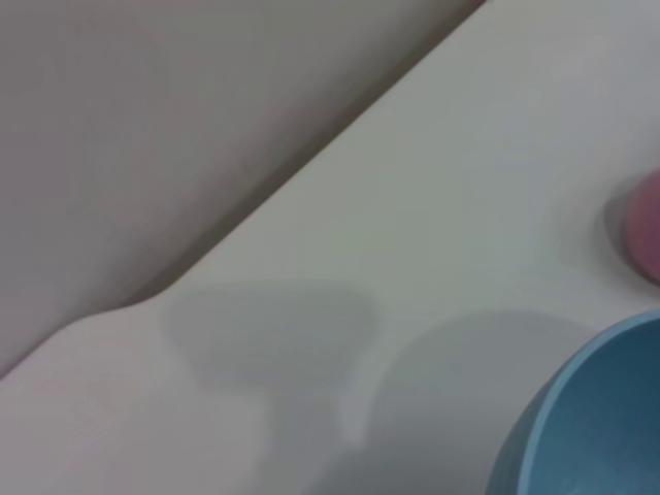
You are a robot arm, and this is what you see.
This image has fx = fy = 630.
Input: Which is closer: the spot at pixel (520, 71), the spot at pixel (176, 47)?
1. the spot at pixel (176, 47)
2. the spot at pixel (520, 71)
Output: 1
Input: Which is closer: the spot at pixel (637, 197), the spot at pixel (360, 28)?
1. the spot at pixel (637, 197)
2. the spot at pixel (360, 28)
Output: 1
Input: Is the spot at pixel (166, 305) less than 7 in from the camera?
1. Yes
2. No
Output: 2
